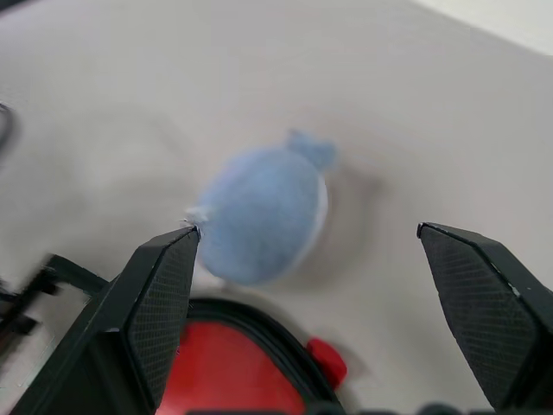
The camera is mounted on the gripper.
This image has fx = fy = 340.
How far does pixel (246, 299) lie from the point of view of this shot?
0.208 meters

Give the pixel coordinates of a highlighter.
I can't answer that: there isn't a highlighter in the photo.

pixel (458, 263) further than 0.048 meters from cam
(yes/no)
Yes

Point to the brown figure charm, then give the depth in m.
I can't find the brown figure charm in this picture.

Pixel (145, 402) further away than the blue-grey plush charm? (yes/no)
No

